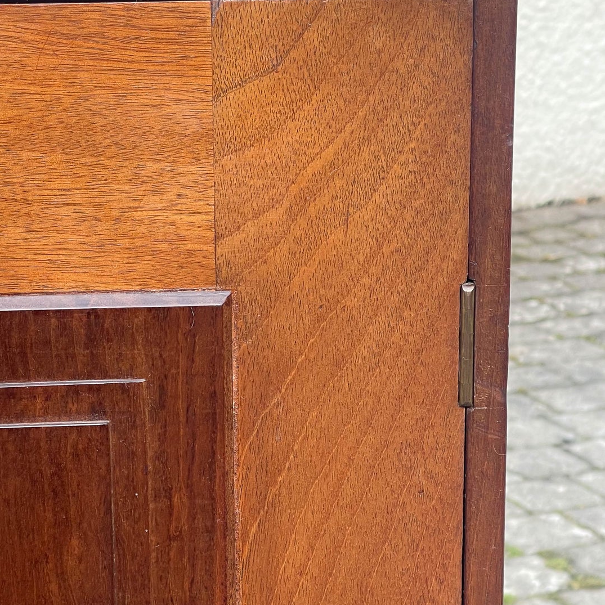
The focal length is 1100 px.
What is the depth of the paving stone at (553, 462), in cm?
296.9
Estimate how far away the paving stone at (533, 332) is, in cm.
374.6
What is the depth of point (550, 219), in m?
4.77
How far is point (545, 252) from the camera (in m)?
4.43
